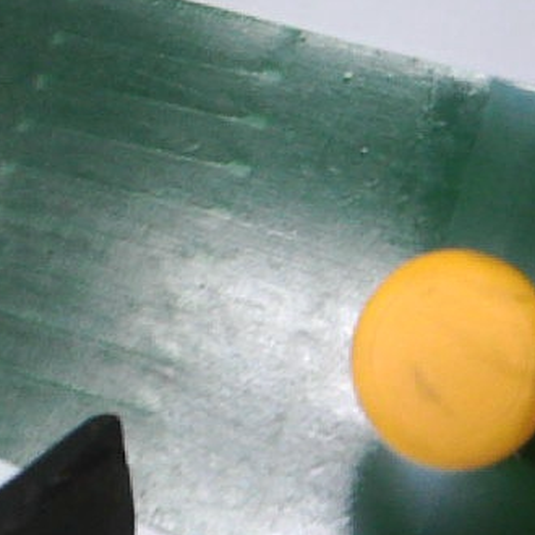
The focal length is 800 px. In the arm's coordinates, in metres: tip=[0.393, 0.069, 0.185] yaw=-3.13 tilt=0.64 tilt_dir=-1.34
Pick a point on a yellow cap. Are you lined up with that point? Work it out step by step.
Yellow cap: pixel (456, 359)
Where the gripper would land if it went straight down: (433, 469)
Offset right in the picture ≈ 0.005 m
Offset up in the picture ≈ 0.020 m
Picture right, in the arm's axes = (cos(yaw), sin(yaw)) = (cos(-3.13), sin(-3.13)) = (-1.000, -0.012)
Picture up, in the arm's axes = (-sin(yaw), cos(yaw)) = (0.012, -1.000)
Move = offset right × picture right + offset up × picture up = 0.005 × (-1.000, -0.012) + 0.020 × (0.012, -1.000) = (-0.005, -0.020) m
Goal = tip + move = (0.393, 0.069) + (-0.005, -0.020) = (0.388, 0.049) m
Distance to move = √((-0.005)² + (-0.020)²) = 0.021 m
Lined up (within 0.02 m)? 0.021 ≥ 0.02, so no
